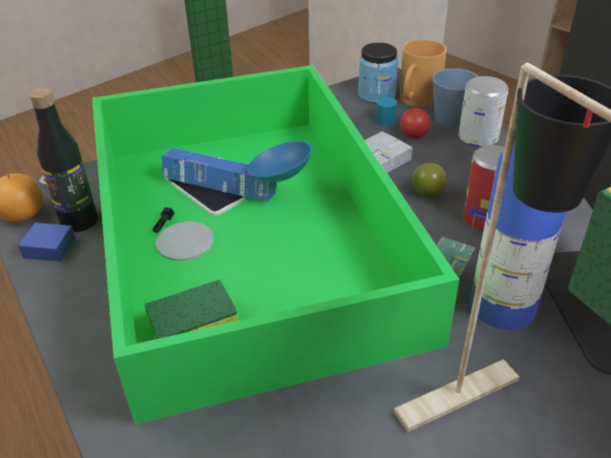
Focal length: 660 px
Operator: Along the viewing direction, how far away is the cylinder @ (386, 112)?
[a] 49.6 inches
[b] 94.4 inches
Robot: a
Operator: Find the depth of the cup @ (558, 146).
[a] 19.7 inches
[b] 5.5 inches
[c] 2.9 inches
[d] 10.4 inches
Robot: a
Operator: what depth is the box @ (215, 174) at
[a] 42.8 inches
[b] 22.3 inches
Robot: a
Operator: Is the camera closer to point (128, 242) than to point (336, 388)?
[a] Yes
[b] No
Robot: b
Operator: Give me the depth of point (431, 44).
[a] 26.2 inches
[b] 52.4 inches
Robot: b
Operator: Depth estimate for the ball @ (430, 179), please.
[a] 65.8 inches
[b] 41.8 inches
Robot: b
